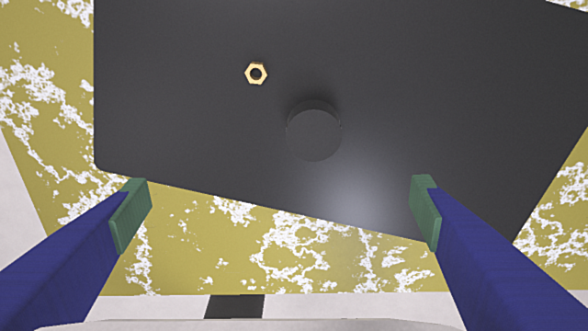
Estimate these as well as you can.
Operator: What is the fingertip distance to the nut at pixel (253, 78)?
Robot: 25.2 centimetres
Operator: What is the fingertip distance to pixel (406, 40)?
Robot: 27.7 centimetres
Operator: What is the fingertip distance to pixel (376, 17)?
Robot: 26.8 centimetres
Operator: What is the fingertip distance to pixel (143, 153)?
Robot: 32.7 centimetres
